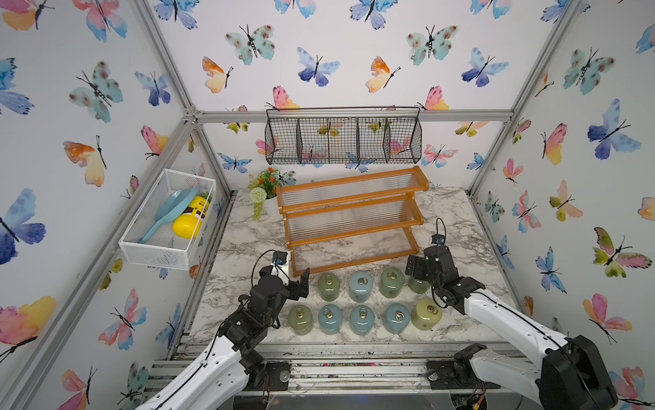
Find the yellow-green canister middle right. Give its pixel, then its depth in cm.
(428, 311), 78.7 cm
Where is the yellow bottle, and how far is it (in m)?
(188, 226), 0.712 m
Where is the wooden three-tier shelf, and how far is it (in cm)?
(367, 218), 94.4 cm
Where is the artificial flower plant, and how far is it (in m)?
(269, 179), 1.058 m
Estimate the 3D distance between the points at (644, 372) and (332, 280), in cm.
75.9
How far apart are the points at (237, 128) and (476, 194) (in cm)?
111.4
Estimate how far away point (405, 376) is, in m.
0.760
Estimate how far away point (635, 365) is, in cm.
57.0
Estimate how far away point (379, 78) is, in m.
0.874
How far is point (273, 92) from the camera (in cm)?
90.6
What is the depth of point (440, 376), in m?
0.746
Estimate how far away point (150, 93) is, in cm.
78.0
